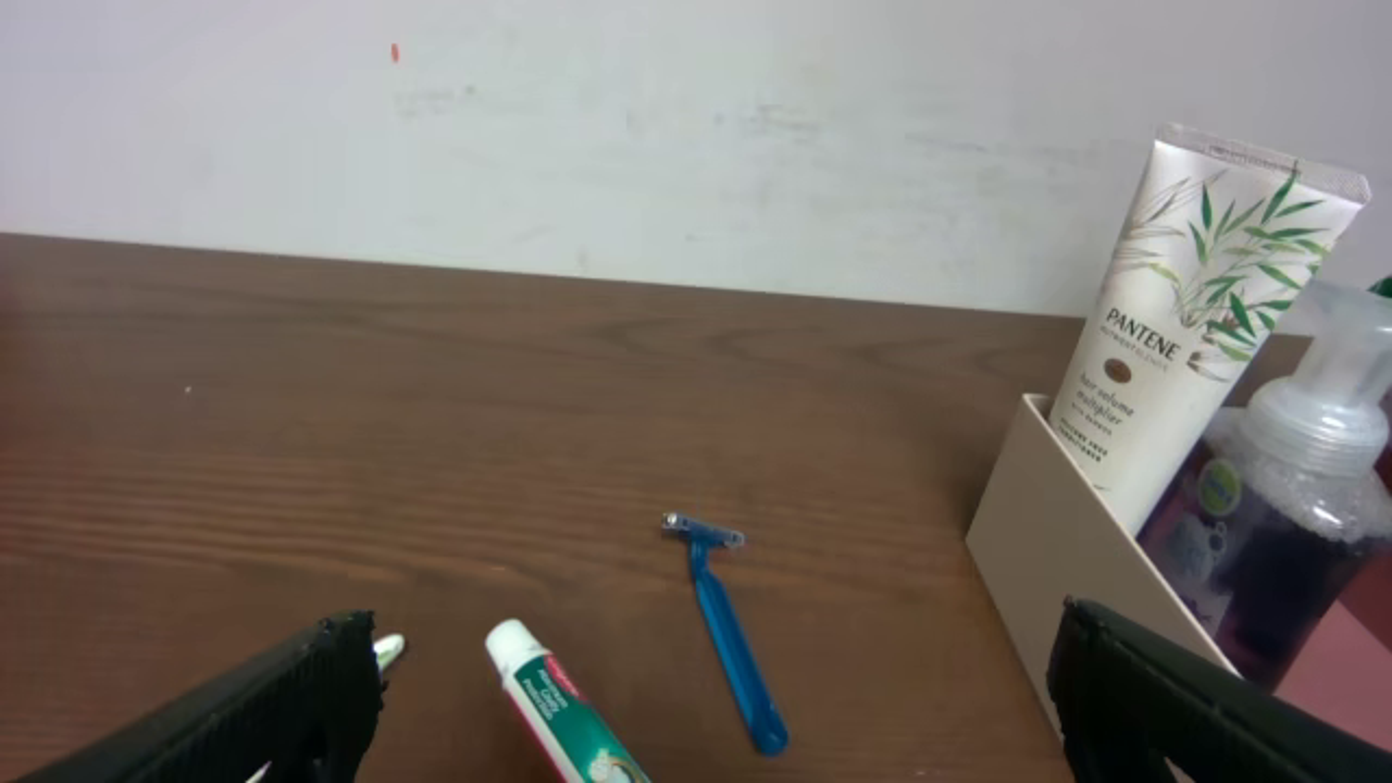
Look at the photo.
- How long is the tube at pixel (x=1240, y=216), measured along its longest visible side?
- 125 millimetres
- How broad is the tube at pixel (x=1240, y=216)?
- 57 millimetres
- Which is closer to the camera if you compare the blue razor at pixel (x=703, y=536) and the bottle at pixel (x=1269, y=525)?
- the bottle
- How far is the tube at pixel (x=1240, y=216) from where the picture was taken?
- 233 millimetres
